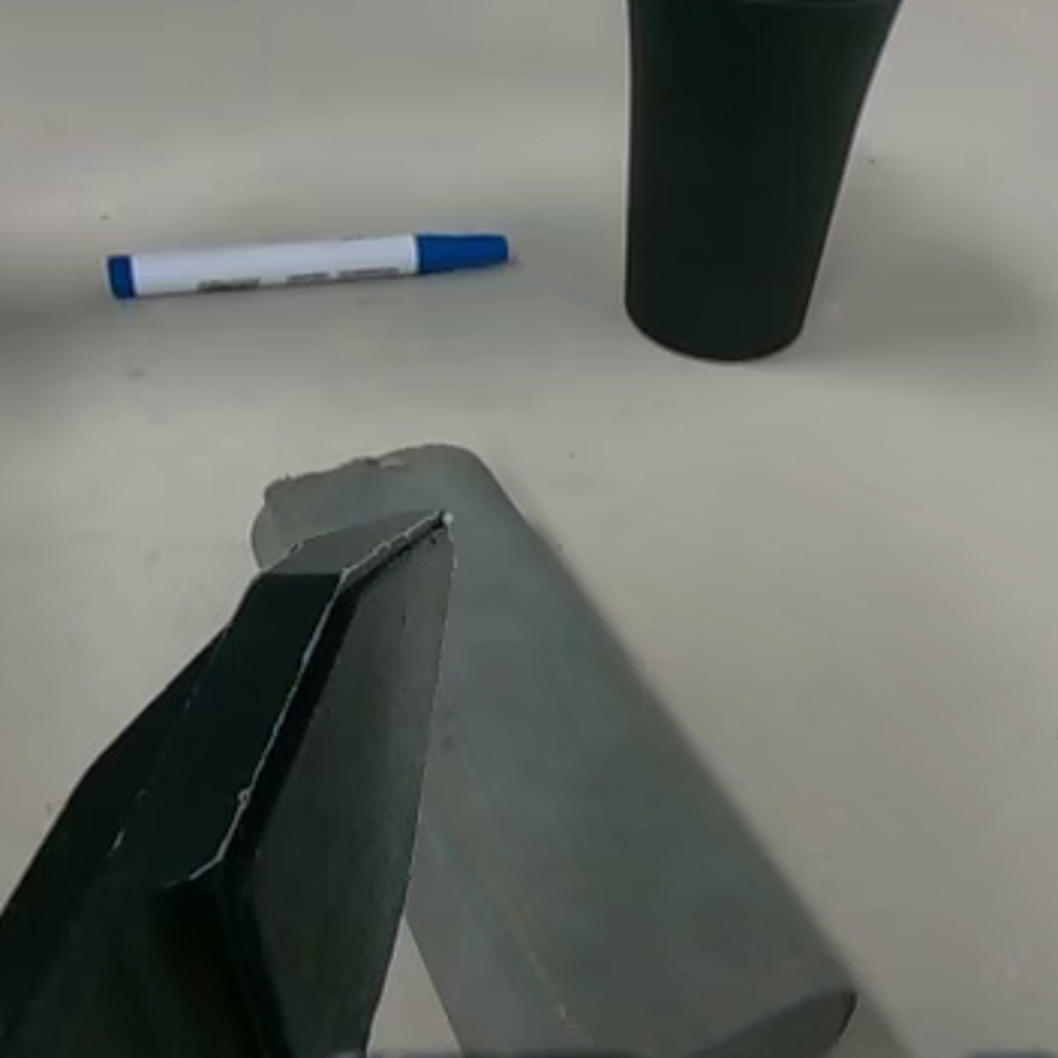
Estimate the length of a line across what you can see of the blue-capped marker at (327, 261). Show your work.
True span ≈ 12.3 cm
Edges: (110, 278), (509, 248)
Span in pixels = √((509 - 110)² + (278 - 248)²) = 400 px
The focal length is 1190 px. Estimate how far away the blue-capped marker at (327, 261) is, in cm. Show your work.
Depth = focal length · true span / span in pixels = 1190 · 12.3 / 400 = 36.6 cm
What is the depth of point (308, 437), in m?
0.32
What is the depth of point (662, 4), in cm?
29.9
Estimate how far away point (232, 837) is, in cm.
6.1
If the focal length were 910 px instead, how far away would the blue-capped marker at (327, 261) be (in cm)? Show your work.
Depth = focal length · true span / span in pixels = 910 · 12.3 / 400 = 28.0 cm
